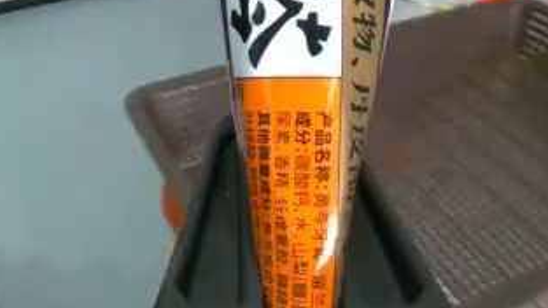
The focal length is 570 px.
Q: Distance of point 181,147 from the lens (m)?
A: It's roughly 0.558 metres from the lens.
Q: So how far away from us is point 478,105 in this picture (m)?
A: Around 0.658 metres.
Q: Check: point 515,95 nearer than 0.3 metres to camera?
A: no
Q: What's the camera depth reading for point 456,53 (m)?
A: Looks like 0.727 metres.
Q: What is the distance between point 456,53 and point 181,147, measured point to point (m)?
A: They're about 0.379 metres apart.
